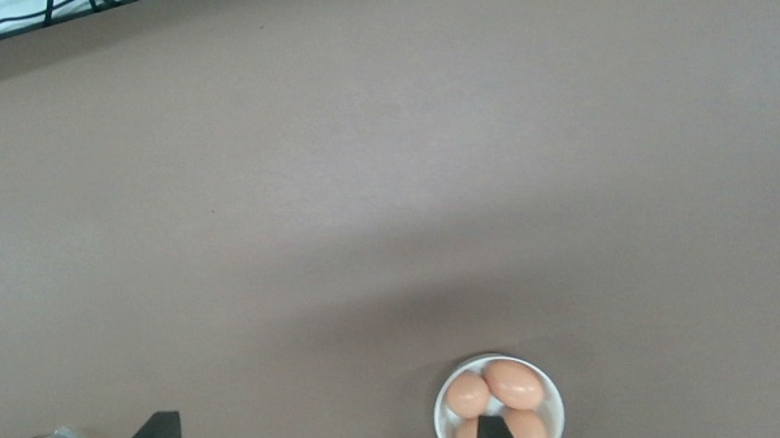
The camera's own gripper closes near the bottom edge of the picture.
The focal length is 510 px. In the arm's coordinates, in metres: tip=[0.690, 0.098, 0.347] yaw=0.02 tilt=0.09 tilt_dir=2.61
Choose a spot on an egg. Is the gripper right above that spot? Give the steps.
Egg: pixel (515, 385)
Spot straight below the gripper: (381, 278)
Gap right in the picture ≈ 0.126 m
Gap up in the picture ≈ -0.096 m
Picture right, in the arm's axes = (cos(yaw), sin(yaw)) = (cos(0.02), sin(0.02)) = (1.000, 0.020)
Picture up, in the arm's axes = (-sin(yaw), cos(yaw)) = (-0.020, 1.000)
Move = gap right × picture right + gap up × picture up = 0.126 × (1.000, 0.020) + (-0.096) × (-0.020, 1.000) = (0.128, -0.093) m
Target = tip + move = (0.690, 0.098) + (0.128, -0.093) = (0.818, 0.005) m
Length of the move = √(0.128² + (-0.093)²) = 0.158 m
Lined up (within 0.02 m)? 0.158 ≥ 0.02, so no
